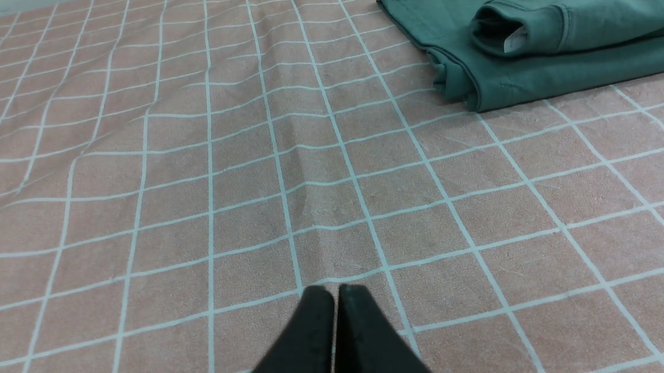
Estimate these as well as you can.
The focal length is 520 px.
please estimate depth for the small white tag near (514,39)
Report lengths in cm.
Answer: 35.8 cm
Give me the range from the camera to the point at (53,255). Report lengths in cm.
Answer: 32.0 cm
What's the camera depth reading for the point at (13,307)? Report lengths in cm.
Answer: 29.3 cm
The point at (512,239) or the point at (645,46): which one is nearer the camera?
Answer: the point at (512,239)
